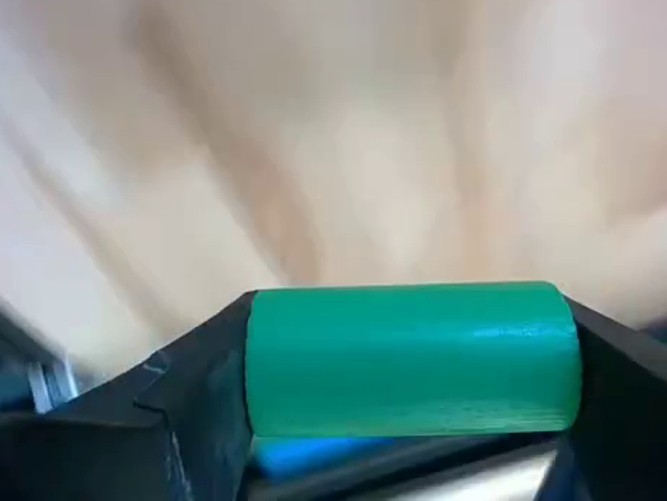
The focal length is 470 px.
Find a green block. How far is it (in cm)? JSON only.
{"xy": [416, 360], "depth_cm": 8.2}
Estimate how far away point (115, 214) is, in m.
0.15
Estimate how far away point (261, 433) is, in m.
0.09
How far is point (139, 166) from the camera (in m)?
0.15
